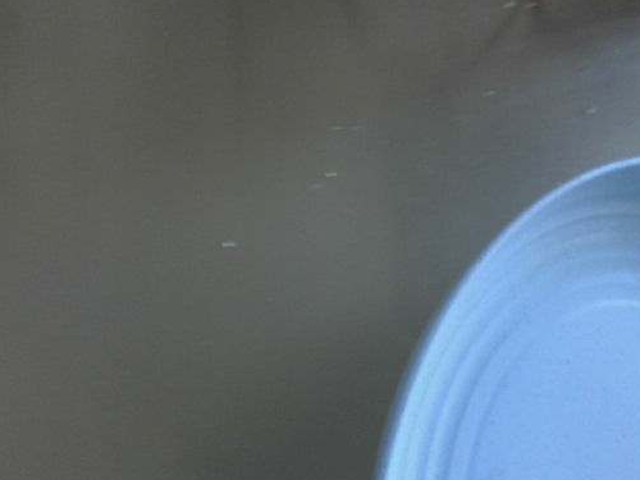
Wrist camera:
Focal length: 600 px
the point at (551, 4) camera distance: 31.4 centimetres.
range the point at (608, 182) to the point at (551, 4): 16.5 centimetres.
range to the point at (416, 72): 29.1 centimetres.
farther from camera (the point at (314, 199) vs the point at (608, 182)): The point at (314, 199).
